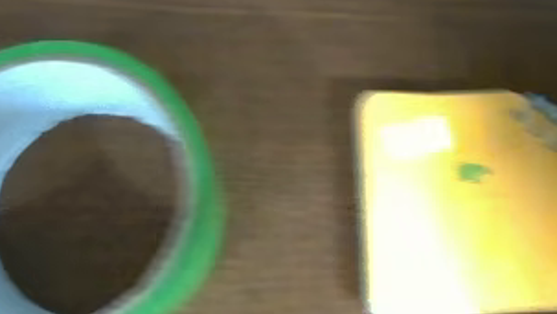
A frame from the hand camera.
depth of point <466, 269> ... 20.4 cm
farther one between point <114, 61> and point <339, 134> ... point <339, 134>
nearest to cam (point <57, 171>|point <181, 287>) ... point <181, 287>
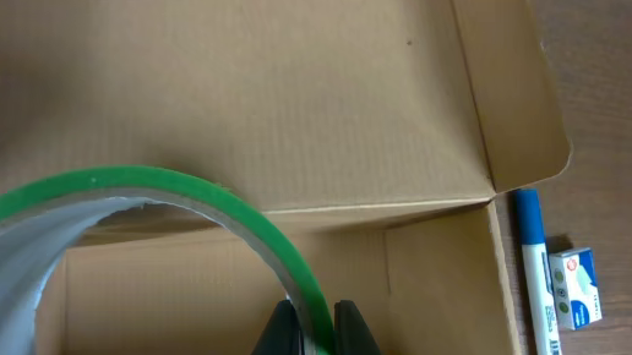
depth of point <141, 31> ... 13.0 cm
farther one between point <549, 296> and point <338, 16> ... point <549, 296>
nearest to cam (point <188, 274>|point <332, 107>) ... point <332, 107>
